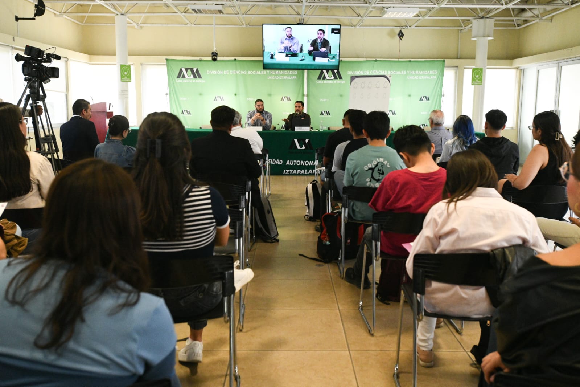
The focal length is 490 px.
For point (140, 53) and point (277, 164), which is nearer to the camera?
point (277, 164)

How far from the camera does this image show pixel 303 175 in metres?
8.80

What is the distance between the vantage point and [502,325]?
3.61 ft

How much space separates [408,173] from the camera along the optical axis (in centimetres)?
261

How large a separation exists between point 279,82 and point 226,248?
9345 mm

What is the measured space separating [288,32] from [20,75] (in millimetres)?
5348

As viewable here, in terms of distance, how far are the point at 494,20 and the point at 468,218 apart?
10.7m

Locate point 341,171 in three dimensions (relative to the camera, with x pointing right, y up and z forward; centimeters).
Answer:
(43, 18, 405)

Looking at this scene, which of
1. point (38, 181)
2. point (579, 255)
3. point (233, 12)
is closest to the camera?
point (579, 255)

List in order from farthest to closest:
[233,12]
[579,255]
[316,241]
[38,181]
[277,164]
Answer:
[233,12] → [277,164] → [316,241] → [38,181] → [579,255]

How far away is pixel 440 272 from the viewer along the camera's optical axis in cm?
180

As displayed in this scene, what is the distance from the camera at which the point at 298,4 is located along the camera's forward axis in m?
10.8

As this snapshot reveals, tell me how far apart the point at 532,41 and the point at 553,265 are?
12.9 metres

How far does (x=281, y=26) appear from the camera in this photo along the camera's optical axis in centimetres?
1045

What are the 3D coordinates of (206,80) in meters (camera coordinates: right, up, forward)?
(-2.07, 2.80, 12.03)

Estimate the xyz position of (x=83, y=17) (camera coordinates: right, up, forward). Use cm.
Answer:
(-520, 443, 1227)

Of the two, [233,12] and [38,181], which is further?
[233,12]

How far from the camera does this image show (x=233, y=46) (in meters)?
12.5

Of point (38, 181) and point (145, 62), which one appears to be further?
point (145, 62)

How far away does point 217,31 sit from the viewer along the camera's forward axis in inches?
488

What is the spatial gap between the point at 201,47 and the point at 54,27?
3383 millimetres

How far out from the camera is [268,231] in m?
4.52

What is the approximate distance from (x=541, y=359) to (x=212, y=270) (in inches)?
41.8
